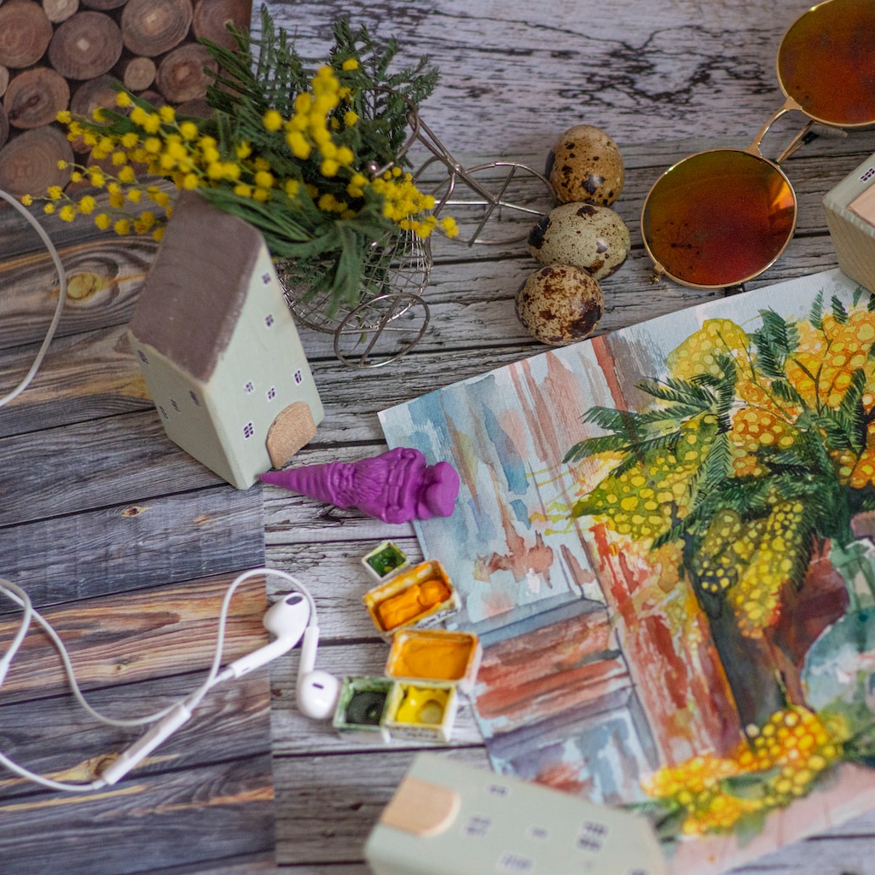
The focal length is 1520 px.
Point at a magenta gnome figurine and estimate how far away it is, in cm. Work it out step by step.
Position in the image: (378, 484)
Endpoints: (261, 478), (460, 489)
Apparent span = sqrt((460 - 261)**2 + (489 - 478)**2) = 199 px
Actual span ~ 7.0 cm
Depth = focal length * actual span / apparent span = 1520 * 7.0 / 199 = 53.5 cm
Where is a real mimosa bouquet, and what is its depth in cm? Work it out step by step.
Position in the image: (273, 156)
Endpoints: (27, 197), (408, 160)
Apparent span = sqrt((408 - 27)**2 + (197 - 160)**2) = 383 px
Actual span ~ 13.0 cm
Depth = focal length * actual span / apparent span = 1520 * 13.0 / 383 = 51.6 cm
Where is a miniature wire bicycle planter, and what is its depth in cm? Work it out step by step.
Position in the image: (414, 252)
Endpoints: (334, 354), (507, 163)
Apparent span = sqrt((507 - 334)**2 + (354 - 163)**2) = 258 px
Actual span ~ 9.7 cm
Depth = focal length * actual span / apparent span = 1520 * 9.7 / 258 = 57.1 cm
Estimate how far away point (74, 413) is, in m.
0.57
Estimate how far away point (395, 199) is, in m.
0.51
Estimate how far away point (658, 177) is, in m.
0.59
